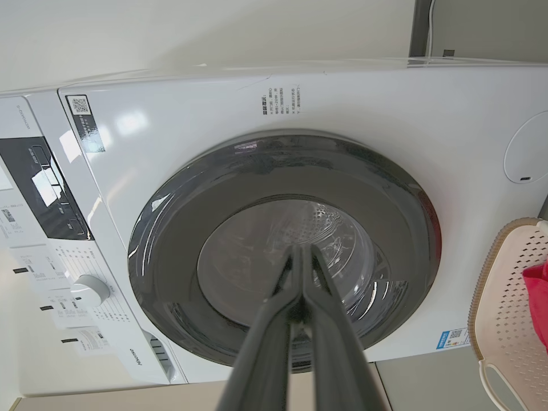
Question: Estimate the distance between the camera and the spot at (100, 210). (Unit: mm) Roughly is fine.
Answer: 449 mm

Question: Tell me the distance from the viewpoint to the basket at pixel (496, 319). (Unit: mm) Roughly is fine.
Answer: 472 mm

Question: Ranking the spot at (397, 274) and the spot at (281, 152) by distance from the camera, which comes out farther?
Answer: the spot at (397, 274)

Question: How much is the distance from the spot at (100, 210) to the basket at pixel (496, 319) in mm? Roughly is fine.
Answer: 706 mm

